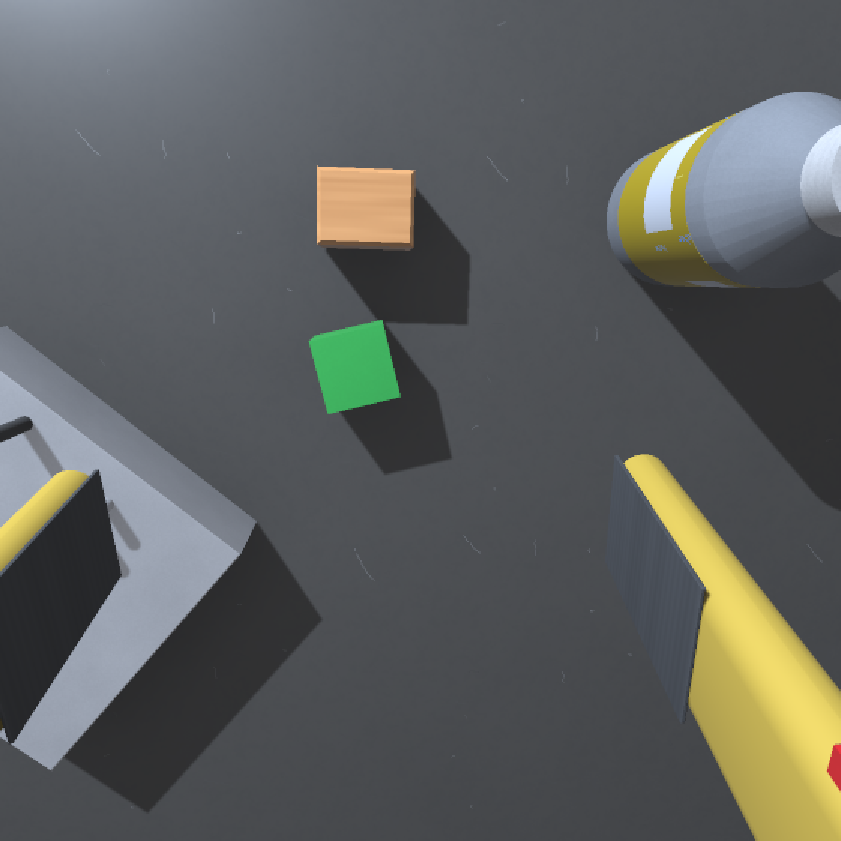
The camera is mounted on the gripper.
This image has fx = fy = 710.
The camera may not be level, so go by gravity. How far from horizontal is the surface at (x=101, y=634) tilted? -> 0 deg
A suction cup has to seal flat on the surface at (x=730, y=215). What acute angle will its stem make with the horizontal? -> 31 deg
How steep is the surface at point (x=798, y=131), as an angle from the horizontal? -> 59 deg
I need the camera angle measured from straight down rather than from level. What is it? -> 12 deg
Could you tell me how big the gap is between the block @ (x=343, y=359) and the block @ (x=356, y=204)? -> 3 cm
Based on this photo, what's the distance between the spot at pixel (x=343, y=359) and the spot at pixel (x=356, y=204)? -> 6 cm
